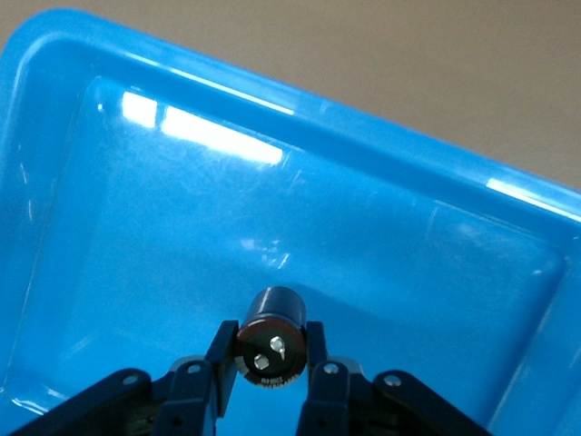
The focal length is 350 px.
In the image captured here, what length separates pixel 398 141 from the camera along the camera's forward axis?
6.35 inches

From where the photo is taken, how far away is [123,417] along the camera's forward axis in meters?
0.10

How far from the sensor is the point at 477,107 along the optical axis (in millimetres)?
183

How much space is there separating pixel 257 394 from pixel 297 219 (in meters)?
0.11

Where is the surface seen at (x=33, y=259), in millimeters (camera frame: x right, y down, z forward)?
(-156, 22, 209)

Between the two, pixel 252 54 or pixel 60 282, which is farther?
pixel 60 282

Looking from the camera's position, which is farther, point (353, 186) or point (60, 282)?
point (60, 282)

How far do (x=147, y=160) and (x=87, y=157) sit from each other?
0.04 m

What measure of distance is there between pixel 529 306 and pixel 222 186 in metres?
0.18

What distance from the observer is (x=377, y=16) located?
0.18m

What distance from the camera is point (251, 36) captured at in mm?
187

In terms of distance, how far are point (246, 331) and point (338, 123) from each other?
0.10m

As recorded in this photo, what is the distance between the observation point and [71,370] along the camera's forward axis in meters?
0.22

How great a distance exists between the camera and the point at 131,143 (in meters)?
0.20

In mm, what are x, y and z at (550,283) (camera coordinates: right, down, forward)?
(140, 34, 189)

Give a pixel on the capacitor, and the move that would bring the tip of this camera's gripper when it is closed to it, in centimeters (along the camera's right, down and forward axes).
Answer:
(271,333), offset (0.1, -1.4, -1.1)

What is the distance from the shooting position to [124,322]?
213 millimetres
